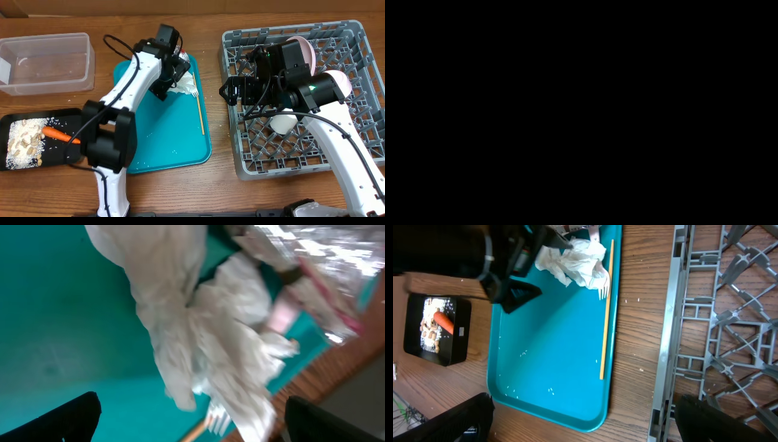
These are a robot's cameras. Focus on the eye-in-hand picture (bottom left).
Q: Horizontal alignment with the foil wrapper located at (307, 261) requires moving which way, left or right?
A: Right
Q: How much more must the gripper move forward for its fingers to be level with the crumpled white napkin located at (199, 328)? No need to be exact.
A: Approx. 25 mm
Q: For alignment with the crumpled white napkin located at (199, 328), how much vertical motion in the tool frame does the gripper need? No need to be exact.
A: Up 28 mm
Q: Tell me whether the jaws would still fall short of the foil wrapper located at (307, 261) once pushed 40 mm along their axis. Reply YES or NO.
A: NO
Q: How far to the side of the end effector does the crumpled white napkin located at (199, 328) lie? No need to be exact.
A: Right 4 mm
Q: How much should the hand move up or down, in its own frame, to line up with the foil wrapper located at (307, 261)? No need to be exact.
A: Up 63 mm
